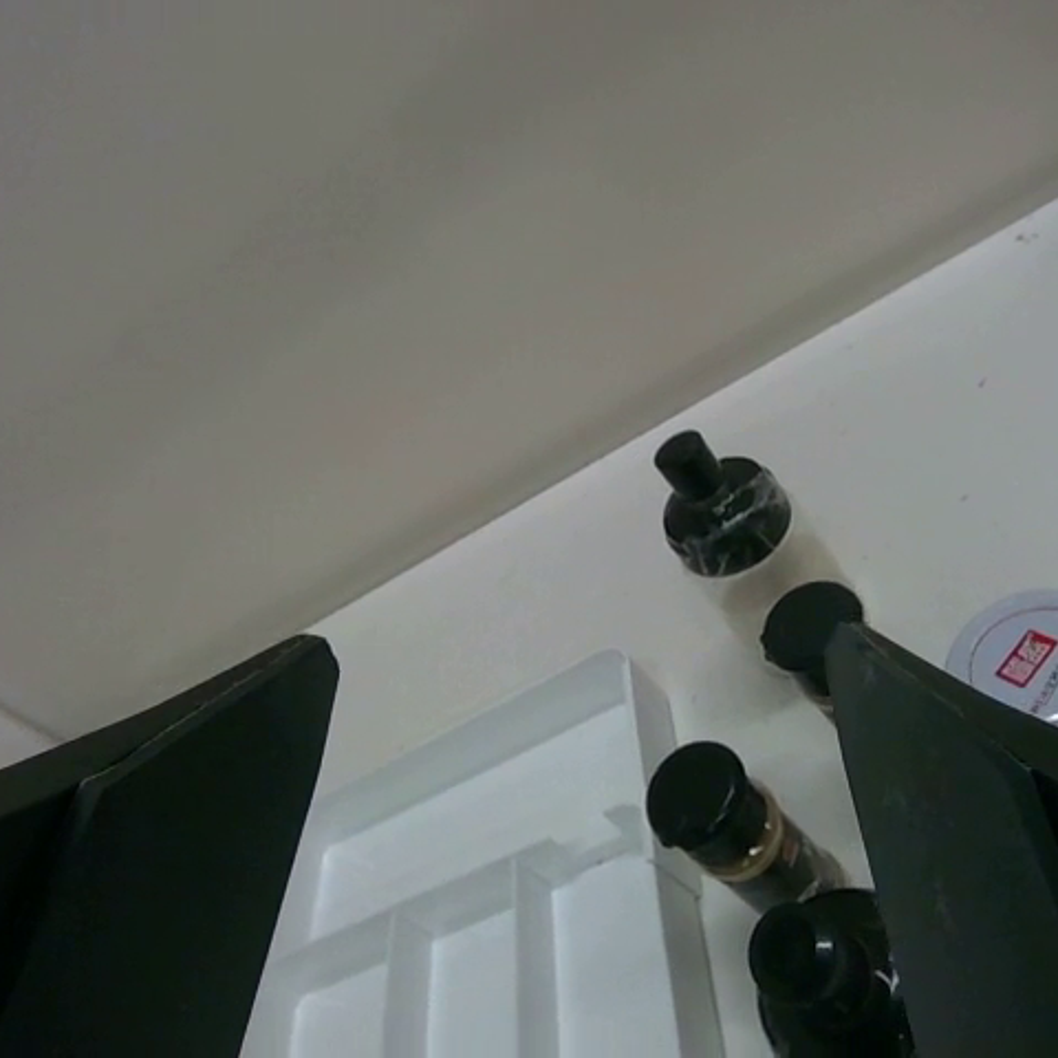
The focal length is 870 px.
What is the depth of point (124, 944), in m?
0.085
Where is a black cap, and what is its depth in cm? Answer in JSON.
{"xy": [803, 622], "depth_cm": 33.1}
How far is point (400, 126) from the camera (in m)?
0.549
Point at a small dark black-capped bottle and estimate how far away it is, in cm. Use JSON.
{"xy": [708, 814], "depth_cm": 30.0}
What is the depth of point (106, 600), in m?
0.811
